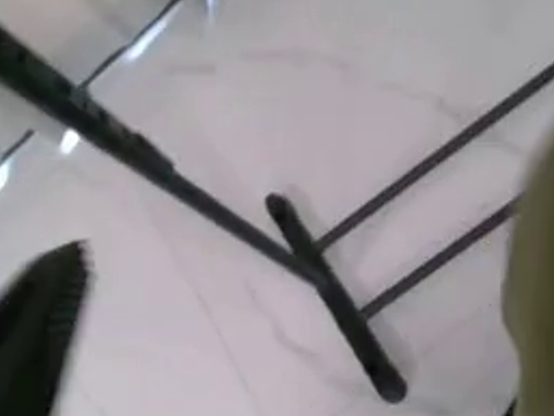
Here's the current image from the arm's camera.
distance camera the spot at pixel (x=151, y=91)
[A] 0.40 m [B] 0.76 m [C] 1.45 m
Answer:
C
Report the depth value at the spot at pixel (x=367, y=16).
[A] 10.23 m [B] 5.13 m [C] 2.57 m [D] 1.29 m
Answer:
D
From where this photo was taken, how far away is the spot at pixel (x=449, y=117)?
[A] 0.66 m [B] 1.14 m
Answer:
B
